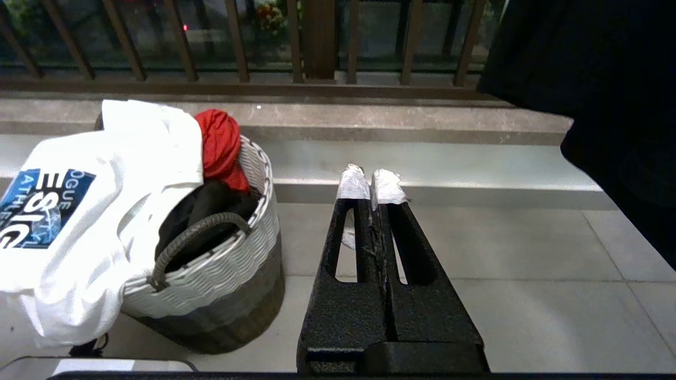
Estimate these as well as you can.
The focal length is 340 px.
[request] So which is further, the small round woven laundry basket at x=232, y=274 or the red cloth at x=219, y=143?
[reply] I'd go with the red cloth.
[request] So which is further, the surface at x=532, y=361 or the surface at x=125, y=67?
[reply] I'd go with the surface at x=125, y=67.
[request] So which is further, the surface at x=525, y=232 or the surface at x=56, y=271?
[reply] I'd go with the surface at x=525, y=232.
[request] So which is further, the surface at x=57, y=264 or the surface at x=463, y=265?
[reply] I'd go with the surface at x=463, y=265.
